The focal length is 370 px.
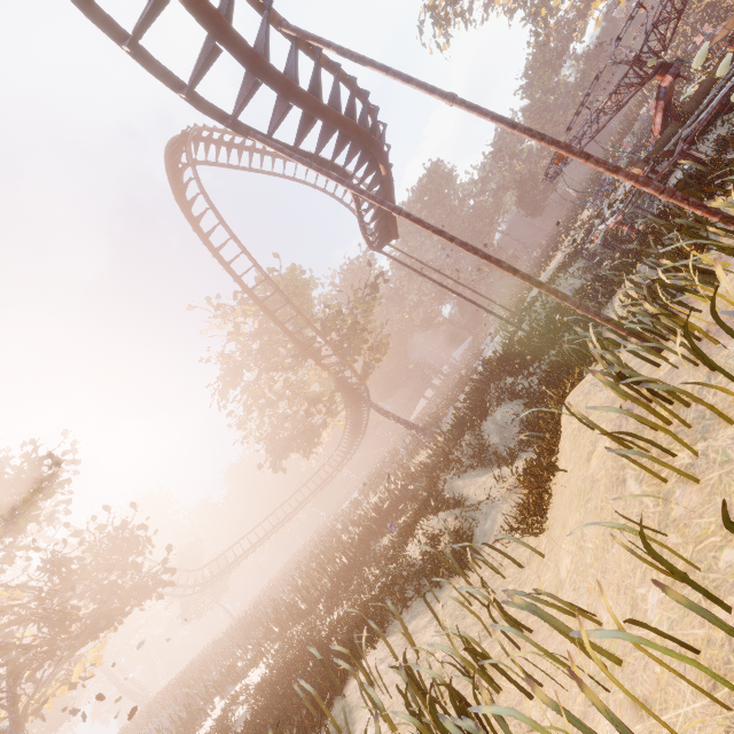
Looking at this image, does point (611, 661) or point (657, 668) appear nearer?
point (657, 668)

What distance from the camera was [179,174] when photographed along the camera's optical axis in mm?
19547

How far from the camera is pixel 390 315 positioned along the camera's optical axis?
7338cm

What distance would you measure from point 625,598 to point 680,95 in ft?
116

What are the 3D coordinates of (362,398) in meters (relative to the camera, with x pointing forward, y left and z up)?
(29.36, 0.32, -2.52)

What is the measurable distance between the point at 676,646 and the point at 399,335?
63.1 metres

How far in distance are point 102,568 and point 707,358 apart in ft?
72.2

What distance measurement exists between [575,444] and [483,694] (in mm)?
5087

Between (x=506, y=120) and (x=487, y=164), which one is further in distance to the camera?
(x=487, y=164)

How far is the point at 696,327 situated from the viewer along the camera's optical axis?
4531 millimetres

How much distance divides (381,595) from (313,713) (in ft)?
9.35

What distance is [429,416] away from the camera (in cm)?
3797

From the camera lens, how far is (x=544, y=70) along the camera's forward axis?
5781 cm

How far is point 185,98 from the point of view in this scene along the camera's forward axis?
275 inches

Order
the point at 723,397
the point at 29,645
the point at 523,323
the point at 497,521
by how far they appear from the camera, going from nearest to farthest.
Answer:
the point at 723,397, the point at 497,521, the point at 29,645, the point at 523,323

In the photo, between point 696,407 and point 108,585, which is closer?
point 696,407

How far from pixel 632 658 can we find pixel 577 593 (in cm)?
146

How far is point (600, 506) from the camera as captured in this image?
4785mm

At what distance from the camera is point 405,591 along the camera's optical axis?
921cm

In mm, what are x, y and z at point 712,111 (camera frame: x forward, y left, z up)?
(10430, -9827, 7252)

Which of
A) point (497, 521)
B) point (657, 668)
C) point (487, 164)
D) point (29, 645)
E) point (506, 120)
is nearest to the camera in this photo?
point (657, 668)

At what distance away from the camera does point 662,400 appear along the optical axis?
446cm

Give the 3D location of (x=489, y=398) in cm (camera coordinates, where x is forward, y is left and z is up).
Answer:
(1529, -509, -131)
